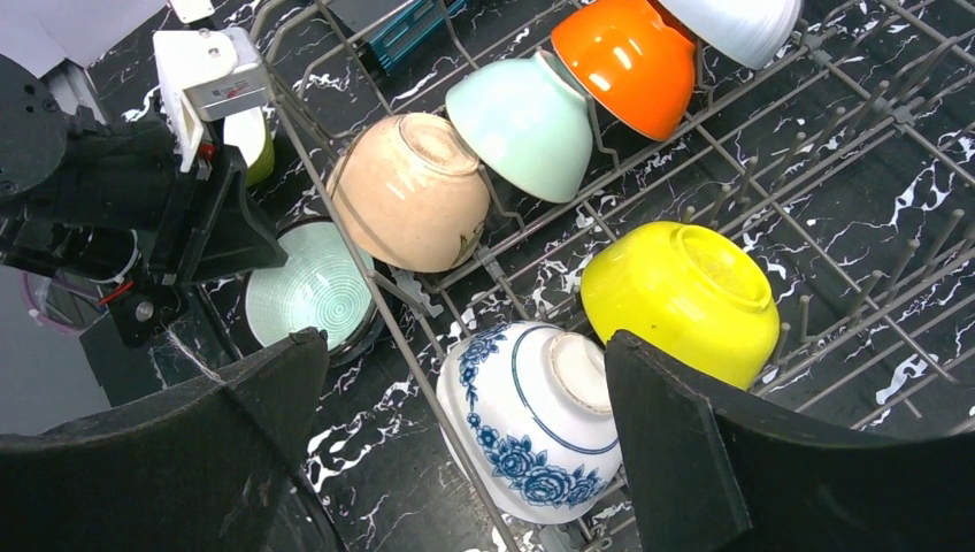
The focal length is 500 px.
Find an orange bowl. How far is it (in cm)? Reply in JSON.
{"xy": [624, 45], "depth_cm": 32.3}
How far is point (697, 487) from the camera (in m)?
0.086
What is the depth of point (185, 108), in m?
0.253
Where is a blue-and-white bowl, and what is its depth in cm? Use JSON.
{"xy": [522, 393], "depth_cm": 24.4}
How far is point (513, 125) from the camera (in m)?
0.320
